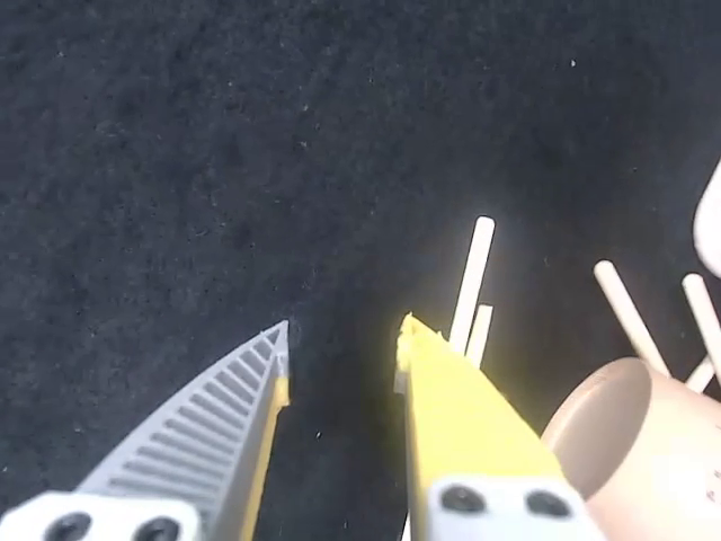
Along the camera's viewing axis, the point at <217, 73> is 5.6 in out.
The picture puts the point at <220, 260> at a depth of 5.7 in.
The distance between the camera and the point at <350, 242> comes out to 6.0 in.
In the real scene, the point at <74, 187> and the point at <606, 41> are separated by 6.4 in, point to point.
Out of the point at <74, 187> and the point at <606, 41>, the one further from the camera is the point at <606, 41>.
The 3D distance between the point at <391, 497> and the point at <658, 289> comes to 4.2 in.
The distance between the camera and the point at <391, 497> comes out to 6.2 in.
